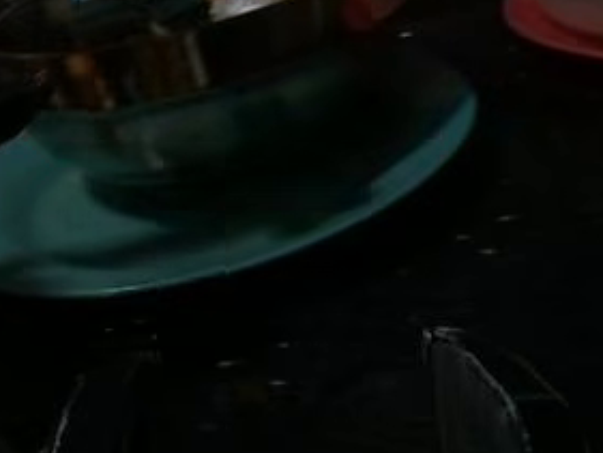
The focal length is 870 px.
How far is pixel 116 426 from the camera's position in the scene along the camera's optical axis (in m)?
0.08

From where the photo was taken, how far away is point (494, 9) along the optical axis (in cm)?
45.8

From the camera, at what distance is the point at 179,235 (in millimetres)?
294

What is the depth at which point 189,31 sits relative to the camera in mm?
262

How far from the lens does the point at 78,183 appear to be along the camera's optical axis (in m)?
0.36

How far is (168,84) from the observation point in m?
0.27

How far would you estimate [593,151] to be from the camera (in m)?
0.30

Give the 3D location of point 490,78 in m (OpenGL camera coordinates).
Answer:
(0.079, 0.063, -0.374)

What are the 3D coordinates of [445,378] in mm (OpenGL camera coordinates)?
(17, -18, -107)

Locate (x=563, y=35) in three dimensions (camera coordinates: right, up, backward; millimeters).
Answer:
(108, 79, -368)

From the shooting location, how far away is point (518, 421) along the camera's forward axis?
85 millimetres

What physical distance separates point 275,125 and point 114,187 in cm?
8.4

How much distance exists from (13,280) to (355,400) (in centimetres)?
12.3

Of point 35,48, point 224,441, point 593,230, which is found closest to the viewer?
point 224,441

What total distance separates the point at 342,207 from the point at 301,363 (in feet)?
0.21

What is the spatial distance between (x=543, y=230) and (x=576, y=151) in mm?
55

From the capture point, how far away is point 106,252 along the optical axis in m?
0.29

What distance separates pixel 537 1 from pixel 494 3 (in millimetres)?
78

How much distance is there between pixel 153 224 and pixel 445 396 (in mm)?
213

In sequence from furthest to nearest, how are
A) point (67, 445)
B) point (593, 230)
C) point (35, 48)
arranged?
point (35, 48) → point (593, 230) → point (67, 445)

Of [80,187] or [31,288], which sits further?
[80,187]

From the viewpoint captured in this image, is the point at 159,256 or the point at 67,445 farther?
the point at 159,256

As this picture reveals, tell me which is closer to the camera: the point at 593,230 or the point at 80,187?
the point at 593,230
